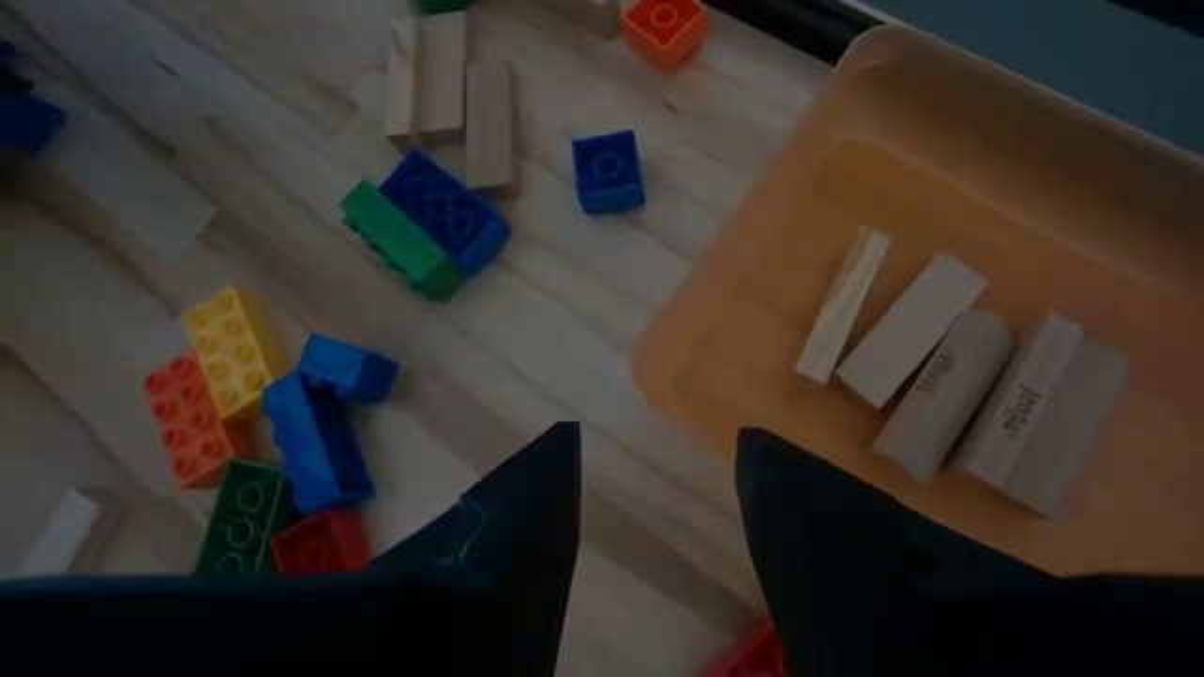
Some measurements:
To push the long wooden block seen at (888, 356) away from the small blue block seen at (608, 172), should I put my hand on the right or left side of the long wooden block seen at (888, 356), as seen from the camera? left
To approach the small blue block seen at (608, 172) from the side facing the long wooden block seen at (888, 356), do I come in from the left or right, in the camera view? right
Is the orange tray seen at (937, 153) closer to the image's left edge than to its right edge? no
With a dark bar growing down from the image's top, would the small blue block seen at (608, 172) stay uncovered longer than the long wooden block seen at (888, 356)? no
